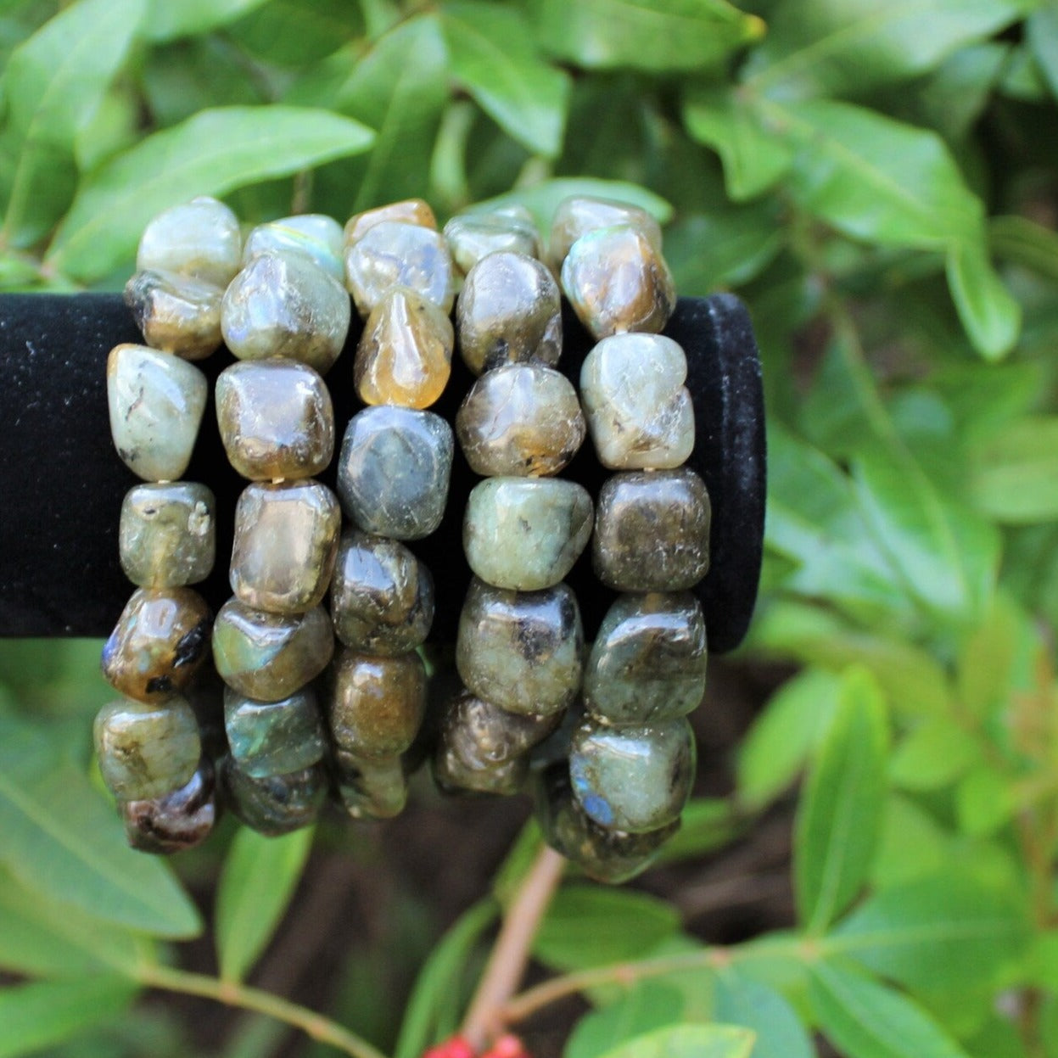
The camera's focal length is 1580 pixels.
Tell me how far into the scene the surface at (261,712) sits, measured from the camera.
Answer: roughly 202 millimetres
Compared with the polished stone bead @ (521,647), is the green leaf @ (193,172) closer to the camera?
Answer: no
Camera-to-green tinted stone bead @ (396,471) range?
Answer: roughly 194 millimetres
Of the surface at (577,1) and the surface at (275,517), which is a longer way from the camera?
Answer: the surface at (577,1)
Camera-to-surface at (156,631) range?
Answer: roughly 199 millimetres
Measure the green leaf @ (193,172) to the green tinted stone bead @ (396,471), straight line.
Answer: roughly 69 millimetres
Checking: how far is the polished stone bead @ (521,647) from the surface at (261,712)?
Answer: roughly 34 millimetres
